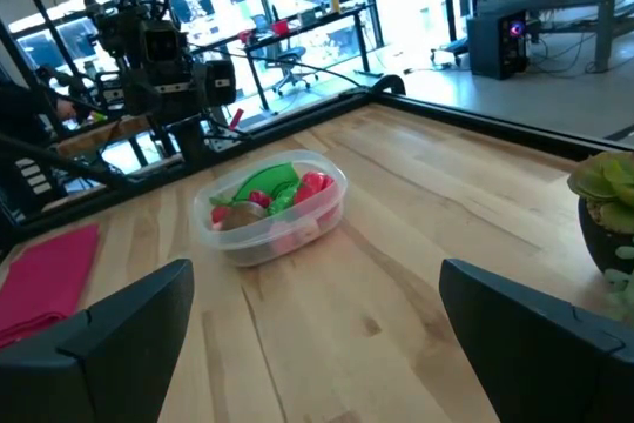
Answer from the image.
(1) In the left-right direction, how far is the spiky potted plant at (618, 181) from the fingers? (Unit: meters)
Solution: Approximately 0.183 meters right.
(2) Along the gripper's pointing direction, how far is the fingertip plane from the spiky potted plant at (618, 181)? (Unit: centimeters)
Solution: About 12.1 centimeters along the axis.
